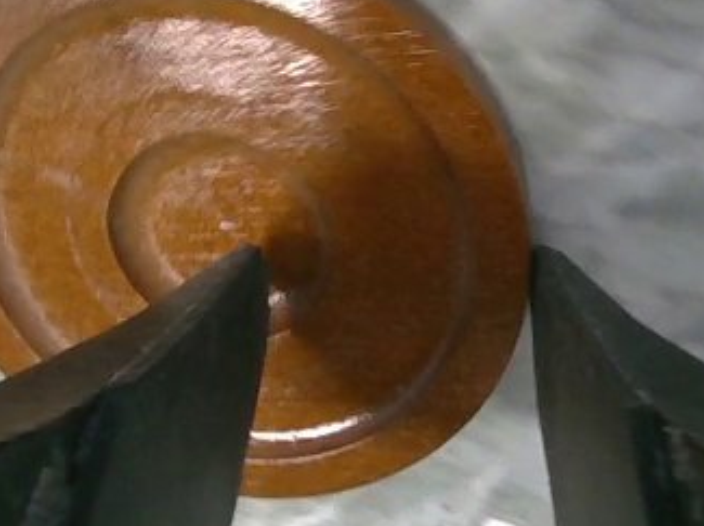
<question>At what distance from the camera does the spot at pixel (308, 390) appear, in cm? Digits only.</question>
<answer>16.9</answer>
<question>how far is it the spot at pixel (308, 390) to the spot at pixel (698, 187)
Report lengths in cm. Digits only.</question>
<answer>8.2</answer>
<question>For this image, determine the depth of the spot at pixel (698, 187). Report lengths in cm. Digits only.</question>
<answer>13.5</answer>
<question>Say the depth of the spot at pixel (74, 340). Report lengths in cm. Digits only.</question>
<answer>17.7</answer>
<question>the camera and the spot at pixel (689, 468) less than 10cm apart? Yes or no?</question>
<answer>Yes.</answer>
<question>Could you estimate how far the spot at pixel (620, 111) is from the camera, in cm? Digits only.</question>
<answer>13.2</answer>
